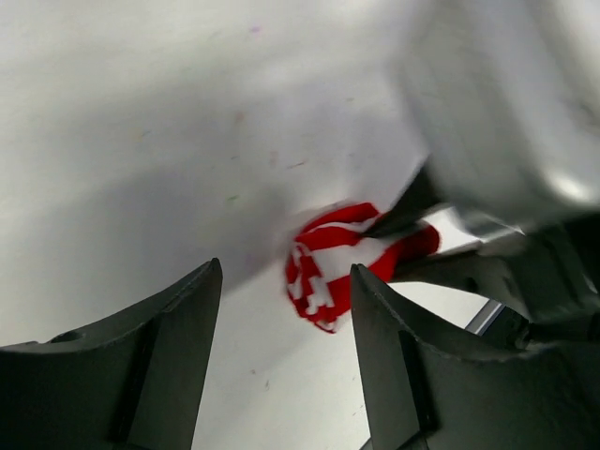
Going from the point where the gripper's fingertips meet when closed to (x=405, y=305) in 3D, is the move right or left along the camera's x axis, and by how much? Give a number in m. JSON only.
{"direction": "right", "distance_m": 0.035}

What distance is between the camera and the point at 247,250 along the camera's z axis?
0.186m

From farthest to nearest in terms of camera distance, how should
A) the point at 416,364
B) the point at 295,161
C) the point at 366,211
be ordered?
the point at 366,211
the point at 295,161
the point at 416,364

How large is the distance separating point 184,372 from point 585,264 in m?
0.112

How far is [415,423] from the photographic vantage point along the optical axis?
66 mm

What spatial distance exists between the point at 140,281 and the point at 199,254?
0.028m

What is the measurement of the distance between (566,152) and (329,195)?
6.60 inches

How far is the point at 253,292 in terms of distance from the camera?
0.192 metres

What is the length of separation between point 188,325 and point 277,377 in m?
0.121

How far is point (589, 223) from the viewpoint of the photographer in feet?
0.309

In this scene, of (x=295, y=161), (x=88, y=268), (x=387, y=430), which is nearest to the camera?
(x=387, y=430)

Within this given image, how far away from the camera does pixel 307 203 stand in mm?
205

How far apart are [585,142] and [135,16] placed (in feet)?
0.504

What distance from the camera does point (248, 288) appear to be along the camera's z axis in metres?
0.190

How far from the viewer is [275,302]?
0.201m

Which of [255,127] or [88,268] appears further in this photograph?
[255,127]

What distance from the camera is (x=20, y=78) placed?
122 millimetres

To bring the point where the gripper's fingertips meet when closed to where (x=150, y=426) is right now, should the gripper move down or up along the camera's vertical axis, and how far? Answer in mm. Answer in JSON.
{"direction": "down", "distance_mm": 27}

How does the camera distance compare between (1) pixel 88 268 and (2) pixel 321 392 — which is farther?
(2) pixel 321 392

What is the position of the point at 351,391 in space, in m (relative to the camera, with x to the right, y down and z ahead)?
(0.036, 0.114, 0.253)

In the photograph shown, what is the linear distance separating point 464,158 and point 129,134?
0.129 meters

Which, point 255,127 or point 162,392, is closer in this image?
point 162,392

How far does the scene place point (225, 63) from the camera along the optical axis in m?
0.164

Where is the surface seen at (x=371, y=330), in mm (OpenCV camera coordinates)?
(21, 29, 104)

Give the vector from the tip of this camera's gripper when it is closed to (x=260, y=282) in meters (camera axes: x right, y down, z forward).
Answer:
(-0.014, 0.011, 0.044)

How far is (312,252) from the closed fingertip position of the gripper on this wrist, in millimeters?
31

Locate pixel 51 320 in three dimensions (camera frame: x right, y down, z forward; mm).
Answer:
(-94, 35, 138)
